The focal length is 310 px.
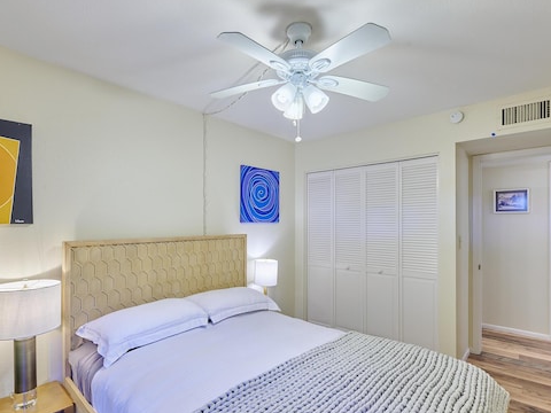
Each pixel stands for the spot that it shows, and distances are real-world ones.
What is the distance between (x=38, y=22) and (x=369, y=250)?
10.8 ft

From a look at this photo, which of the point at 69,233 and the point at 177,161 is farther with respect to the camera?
the point at 177,161

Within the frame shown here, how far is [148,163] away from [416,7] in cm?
211

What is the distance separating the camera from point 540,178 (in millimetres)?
3943

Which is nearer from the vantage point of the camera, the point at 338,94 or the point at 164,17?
the point at 164,17

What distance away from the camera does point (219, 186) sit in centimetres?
319

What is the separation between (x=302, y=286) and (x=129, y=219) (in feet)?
7.81

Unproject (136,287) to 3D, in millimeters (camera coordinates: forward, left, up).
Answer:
(2357, 1078, -627)

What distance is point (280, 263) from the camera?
391 centimetres

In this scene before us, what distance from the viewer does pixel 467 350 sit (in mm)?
3344

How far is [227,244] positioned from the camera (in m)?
3.11

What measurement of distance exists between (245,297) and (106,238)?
1.19 meters

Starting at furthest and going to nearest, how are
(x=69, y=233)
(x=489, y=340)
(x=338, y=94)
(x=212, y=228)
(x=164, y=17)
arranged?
(x=489, y=340) → (x=212, y=228) → (x=338, y=94) → (x=69, y=233) → (x=164, y=17)

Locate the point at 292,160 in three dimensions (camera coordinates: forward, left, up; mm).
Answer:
(4158, -208, 599)

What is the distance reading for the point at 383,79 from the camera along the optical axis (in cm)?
234

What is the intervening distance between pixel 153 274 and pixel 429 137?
9.23 feet

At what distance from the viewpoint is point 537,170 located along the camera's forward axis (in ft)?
13.0

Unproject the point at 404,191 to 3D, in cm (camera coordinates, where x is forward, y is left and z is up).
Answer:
(330, -133, 15)

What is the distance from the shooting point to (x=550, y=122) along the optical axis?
99.5 inches

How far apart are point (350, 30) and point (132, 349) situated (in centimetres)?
224

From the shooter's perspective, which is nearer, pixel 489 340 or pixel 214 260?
pixel 214 260

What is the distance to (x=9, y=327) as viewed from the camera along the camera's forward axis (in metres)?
1.57

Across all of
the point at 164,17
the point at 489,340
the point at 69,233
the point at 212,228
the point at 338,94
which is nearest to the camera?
the point at 164,17
